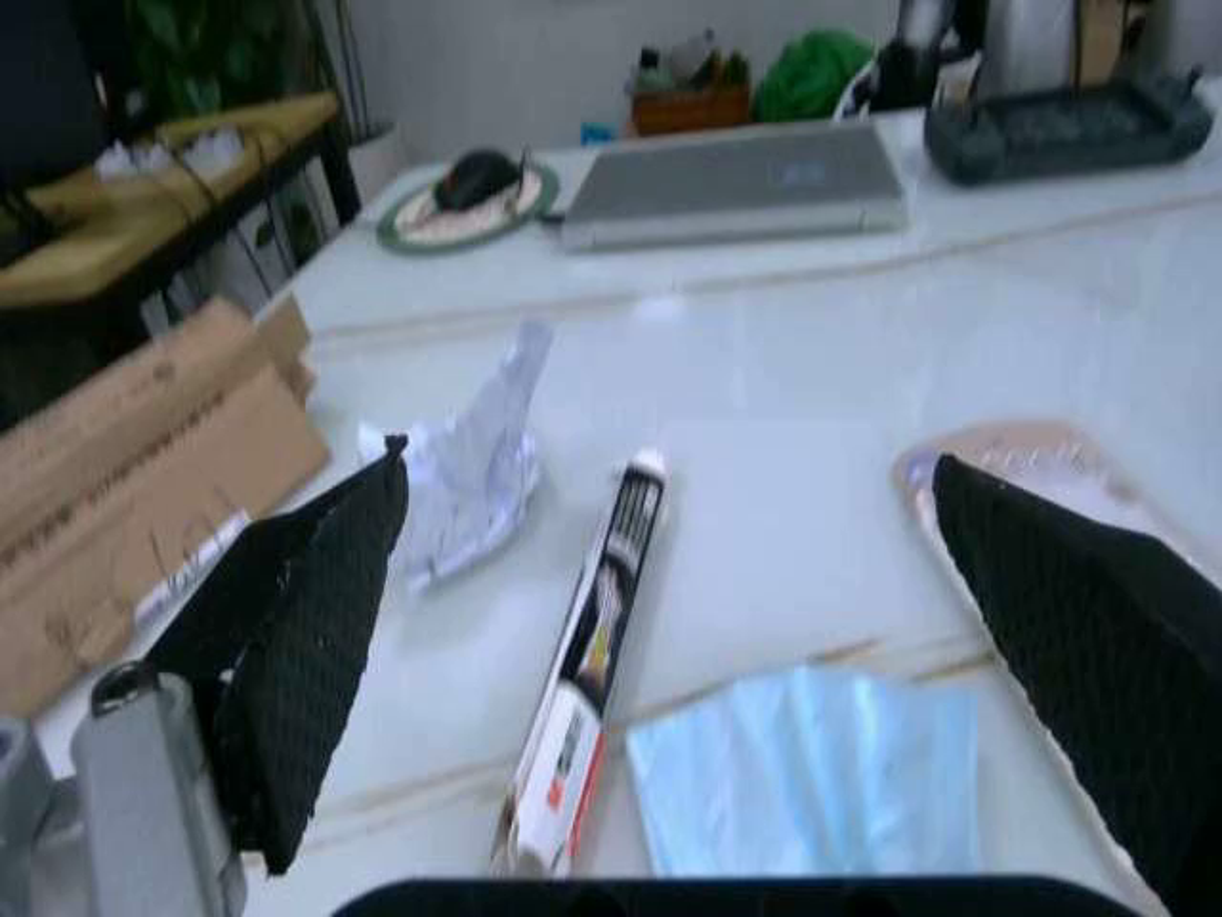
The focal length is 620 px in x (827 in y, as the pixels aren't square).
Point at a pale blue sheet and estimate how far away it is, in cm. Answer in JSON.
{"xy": [812, 763], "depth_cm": 24.2}
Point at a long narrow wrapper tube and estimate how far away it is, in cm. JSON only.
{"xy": [594, 661], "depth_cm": 26.1}
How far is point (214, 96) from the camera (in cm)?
202.4
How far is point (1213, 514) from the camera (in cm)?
28.8
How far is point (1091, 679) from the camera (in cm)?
8.3
